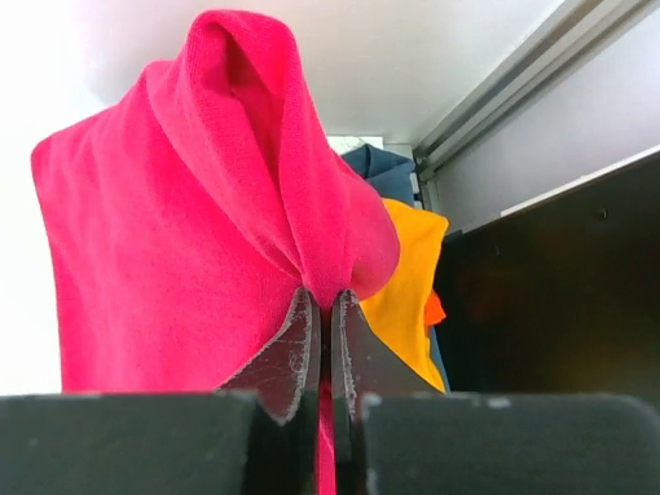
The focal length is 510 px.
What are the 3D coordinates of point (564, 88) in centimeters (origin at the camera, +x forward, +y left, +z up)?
(34.2, -16.2, 11.0)

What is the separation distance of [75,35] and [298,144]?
0.228 metres

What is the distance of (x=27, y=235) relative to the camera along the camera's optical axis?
367 millimetres

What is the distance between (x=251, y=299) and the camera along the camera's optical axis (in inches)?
6.00

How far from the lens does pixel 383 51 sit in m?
0.340

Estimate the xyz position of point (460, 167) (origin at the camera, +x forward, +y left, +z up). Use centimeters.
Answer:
(46.6, -12.1, 7.5)

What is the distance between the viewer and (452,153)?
1.519ft

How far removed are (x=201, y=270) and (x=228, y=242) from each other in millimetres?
16

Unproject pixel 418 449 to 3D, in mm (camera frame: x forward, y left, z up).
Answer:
(32, -6, -13)

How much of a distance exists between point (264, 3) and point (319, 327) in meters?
0.231

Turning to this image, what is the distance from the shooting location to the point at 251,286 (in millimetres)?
152

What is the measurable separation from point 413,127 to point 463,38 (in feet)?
0.429

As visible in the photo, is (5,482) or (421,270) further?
(421,270)

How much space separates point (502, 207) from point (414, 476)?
0.413 m

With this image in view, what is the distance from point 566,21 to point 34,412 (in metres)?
0.361

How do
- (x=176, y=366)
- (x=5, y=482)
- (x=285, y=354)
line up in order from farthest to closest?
1. (x=176, y=366)
2. (x=285, y=354)
3. (x=5, y=482)

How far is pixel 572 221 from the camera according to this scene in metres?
0.304

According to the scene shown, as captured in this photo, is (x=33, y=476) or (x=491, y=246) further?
(x=491, y=246)

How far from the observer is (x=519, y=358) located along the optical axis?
1.146ft

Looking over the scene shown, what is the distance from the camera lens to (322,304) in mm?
133

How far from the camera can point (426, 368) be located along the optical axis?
32.7cm

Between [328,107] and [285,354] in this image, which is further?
[328,107]

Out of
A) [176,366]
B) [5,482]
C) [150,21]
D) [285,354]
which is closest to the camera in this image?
[5,482]
